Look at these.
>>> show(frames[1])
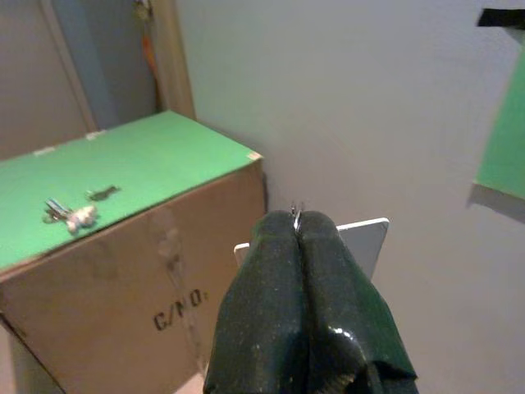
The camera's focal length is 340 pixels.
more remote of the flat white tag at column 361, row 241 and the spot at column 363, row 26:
the spot at column 363, row 26
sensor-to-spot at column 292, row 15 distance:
50.0 centimeters
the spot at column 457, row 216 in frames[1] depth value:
43.8 centimeters
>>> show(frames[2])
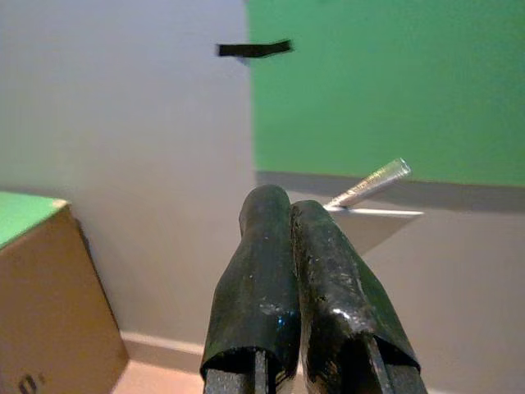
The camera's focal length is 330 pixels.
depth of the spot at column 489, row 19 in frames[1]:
32.0 centimeters
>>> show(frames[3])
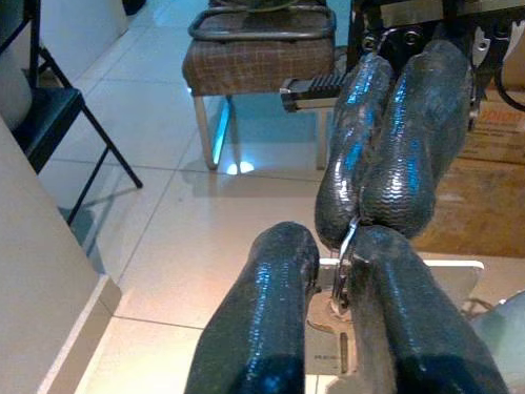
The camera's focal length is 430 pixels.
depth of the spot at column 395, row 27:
14.7 centimeters
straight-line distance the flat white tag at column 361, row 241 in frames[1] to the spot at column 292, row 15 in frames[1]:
48.4 centimeters
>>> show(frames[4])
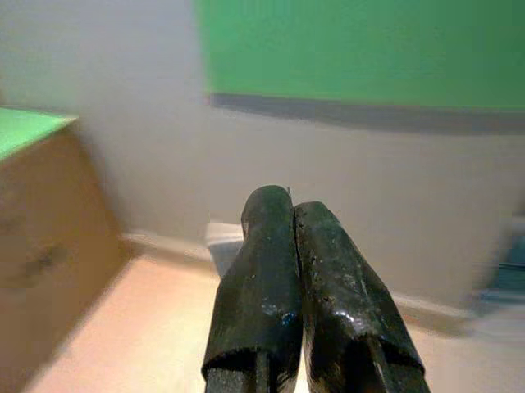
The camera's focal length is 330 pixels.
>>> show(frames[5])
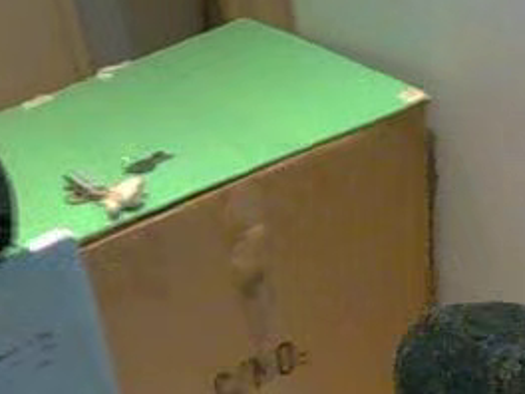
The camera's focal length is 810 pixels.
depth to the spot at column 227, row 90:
99.6 centimeters
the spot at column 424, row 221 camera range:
96.4 centimeters
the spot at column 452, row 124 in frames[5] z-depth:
92.9 centimeters
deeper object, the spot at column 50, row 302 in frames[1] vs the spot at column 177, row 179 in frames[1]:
the spot at column 177, row 179 in frames[1]
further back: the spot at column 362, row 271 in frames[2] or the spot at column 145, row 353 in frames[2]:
the spot at column 145, row 353 in frames[2]
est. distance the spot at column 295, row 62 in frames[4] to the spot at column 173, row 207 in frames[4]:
50.5 centimeters
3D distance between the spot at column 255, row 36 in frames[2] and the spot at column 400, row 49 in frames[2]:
17.3 centimeters
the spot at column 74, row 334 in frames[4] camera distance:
84.7 centimeters
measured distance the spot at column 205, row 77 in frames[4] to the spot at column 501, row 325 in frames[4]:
89.6 centimeters
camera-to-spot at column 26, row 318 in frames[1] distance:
47.5 centimeters
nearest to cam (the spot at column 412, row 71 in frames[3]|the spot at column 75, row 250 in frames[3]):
the spot at column 412, row 71 in frames[3]
